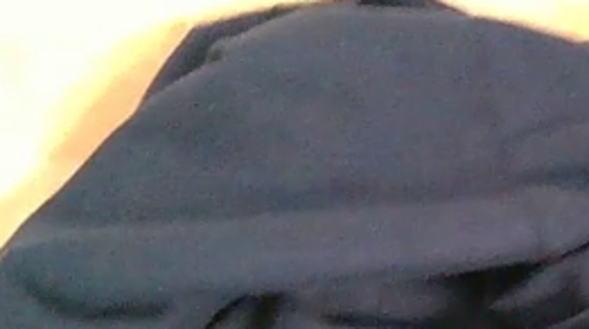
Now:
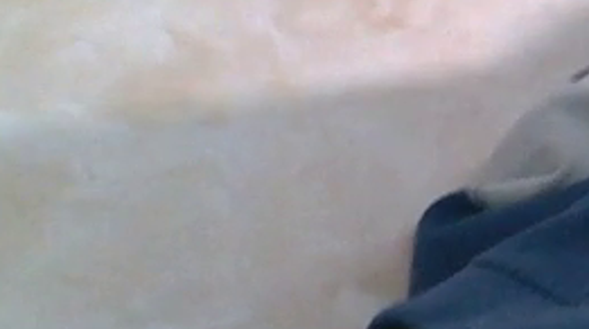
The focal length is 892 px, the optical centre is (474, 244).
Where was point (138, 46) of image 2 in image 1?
out of view
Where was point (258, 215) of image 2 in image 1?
out of view
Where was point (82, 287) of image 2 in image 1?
out of view
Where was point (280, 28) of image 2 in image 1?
out of view
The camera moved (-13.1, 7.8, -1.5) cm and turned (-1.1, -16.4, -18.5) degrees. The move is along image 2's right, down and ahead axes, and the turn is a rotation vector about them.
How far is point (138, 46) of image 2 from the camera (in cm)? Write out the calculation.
Same point in image 1: out of view, so can't triangulate
Estimated depth ≈ 23.2 cm
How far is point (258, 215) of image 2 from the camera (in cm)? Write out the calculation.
Same point in image 1: out of view, so can't triangulate
Estimated depth ≈ 22.9 cm
